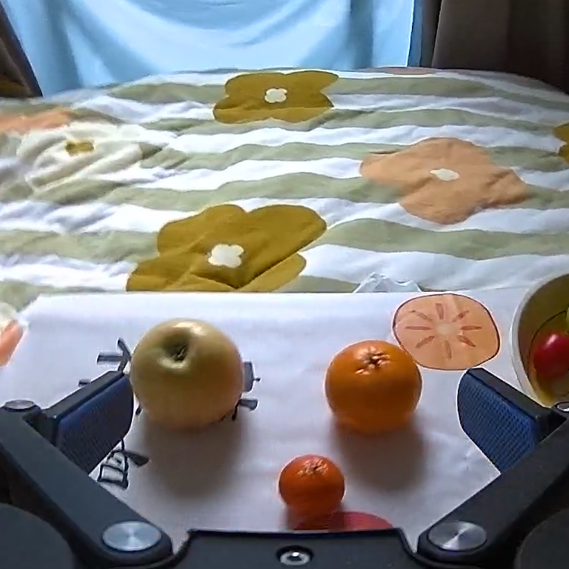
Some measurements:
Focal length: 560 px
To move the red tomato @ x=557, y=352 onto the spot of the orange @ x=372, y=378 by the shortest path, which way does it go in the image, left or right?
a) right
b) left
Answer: b) left
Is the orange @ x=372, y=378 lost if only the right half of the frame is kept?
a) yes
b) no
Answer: b) no
